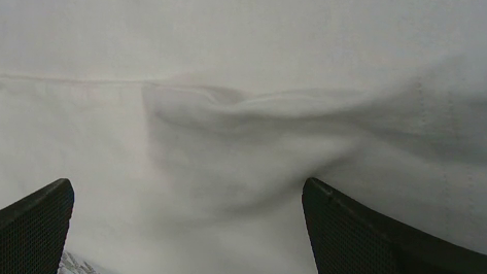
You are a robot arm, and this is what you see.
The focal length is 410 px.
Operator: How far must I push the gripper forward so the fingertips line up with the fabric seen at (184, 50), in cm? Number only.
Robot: 6.2
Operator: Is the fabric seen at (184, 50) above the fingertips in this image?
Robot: yes
